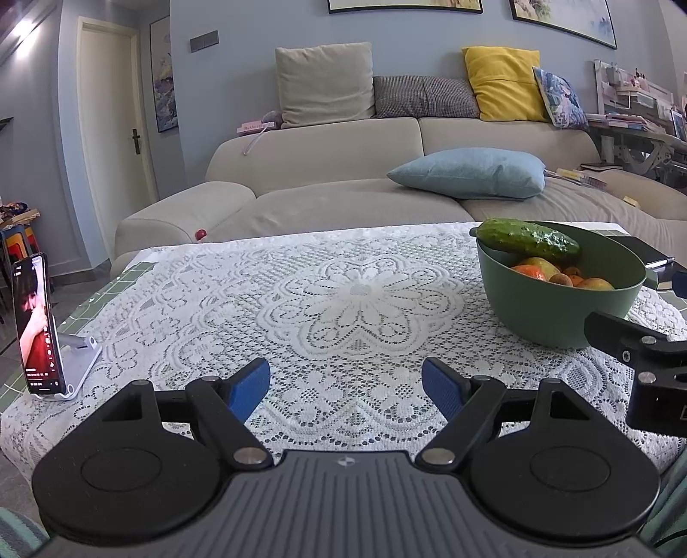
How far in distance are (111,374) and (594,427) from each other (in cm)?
41.4

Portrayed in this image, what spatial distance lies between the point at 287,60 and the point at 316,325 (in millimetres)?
1377

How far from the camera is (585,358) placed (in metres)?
0.24

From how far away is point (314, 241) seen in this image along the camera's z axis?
24.35 inches

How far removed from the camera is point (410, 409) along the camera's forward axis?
23.2cm

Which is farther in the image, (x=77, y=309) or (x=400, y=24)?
(x=400, y=24)

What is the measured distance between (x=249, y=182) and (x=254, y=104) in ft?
1.49

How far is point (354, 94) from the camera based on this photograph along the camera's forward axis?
127.0 centimetres

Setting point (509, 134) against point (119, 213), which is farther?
point (119, 213)

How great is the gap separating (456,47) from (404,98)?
17.91 inches

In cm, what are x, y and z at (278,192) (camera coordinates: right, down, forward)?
(-25.5, -35.7, 117.0)

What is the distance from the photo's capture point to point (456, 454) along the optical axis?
60mm

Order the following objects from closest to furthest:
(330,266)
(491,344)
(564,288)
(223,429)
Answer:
1. (223,429)
2. (564,288)
3. (491,344)
4. (330,266)

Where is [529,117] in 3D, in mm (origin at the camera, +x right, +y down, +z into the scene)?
(889, -817, 1200)

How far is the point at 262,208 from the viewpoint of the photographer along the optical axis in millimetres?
913

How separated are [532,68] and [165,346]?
1793 millimetres

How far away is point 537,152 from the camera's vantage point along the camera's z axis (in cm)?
120.4

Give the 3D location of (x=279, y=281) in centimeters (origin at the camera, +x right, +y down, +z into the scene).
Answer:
(-9.7, -0.8, 46.7)

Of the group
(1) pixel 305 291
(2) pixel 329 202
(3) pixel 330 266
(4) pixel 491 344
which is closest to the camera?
(4) pixel 491 344

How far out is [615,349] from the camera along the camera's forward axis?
0.11 metres

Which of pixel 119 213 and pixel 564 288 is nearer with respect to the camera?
pixel 564 288

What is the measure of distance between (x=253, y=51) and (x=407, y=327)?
1.63m

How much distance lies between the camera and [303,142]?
1295 mm
